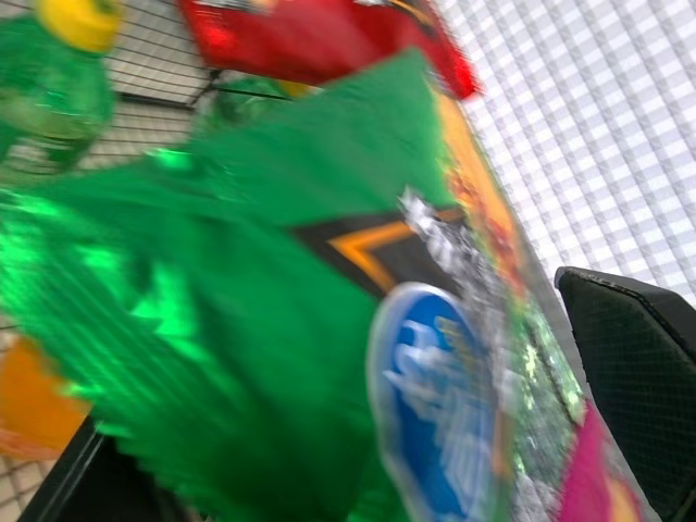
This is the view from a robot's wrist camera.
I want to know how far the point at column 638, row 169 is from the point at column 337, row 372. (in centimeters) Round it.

56 cm

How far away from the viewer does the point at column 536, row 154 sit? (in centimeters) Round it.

55 cm

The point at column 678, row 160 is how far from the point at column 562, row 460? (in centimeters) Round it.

48 cm

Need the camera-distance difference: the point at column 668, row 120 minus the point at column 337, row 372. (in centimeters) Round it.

39 cm

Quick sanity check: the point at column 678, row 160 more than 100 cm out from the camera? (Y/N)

N

